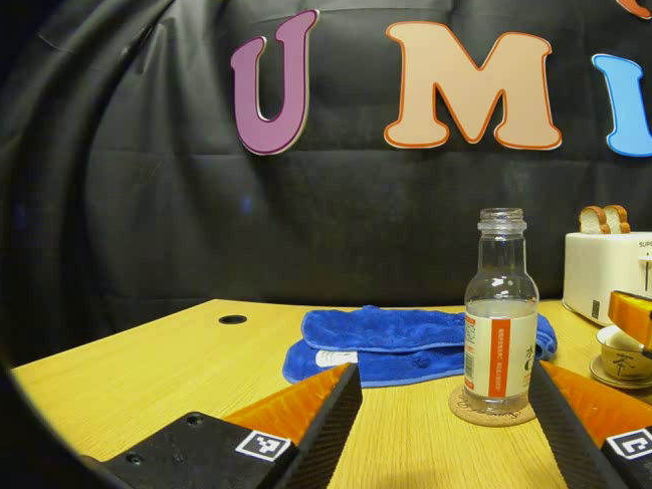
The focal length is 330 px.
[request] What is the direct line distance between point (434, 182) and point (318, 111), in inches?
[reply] 10.6 in
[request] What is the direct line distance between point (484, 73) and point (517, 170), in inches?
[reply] 9.0 in
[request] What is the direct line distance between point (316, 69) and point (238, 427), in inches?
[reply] 25.9 in
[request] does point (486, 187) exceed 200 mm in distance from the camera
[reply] yep
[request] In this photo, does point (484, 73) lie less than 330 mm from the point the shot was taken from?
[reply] nope
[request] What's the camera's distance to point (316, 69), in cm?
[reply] 56.3 cm
